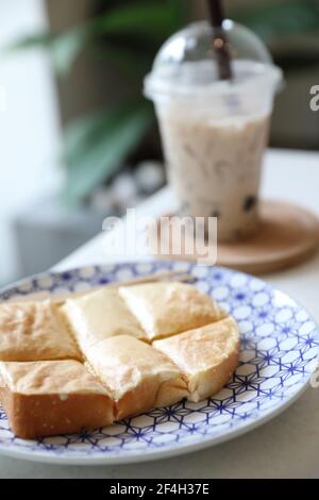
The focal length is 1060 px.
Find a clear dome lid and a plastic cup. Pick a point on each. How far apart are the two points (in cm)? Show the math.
Clear dome lid: pixel (201, 62), depth: about 74.6 cm
Plastic cup: pixel (215, 126), depth: about 72.7 cm
Difference across the image: about 4.8 cm
Depth difference = 74.6 - 72.7 = 1.9 cm
Total distance = sqrt(difference across the image^2 + depth difference^2) = sqrt(4.8^2 + 1.9^2) = 5.2 cm
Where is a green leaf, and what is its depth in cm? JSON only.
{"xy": [102, 146], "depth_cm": 125.0}
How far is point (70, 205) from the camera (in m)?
1.284
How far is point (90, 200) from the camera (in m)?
1.354
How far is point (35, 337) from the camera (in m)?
0.595
